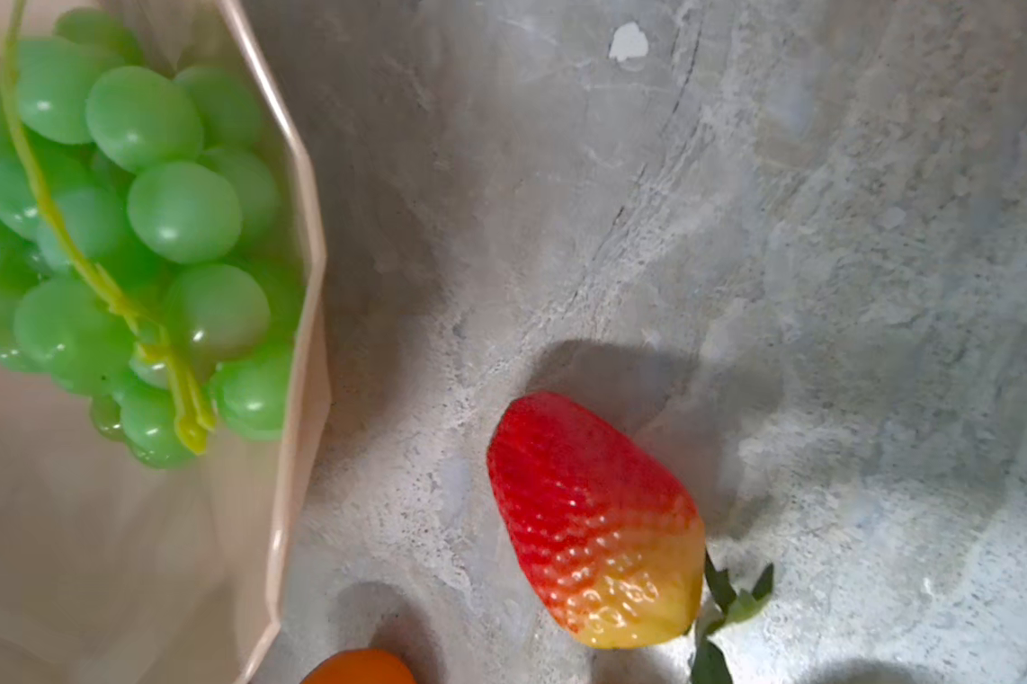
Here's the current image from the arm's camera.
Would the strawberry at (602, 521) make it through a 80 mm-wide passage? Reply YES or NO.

YES

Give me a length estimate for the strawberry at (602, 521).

Around 54 mm

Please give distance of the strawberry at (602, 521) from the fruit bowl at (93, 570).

Around 184 mm

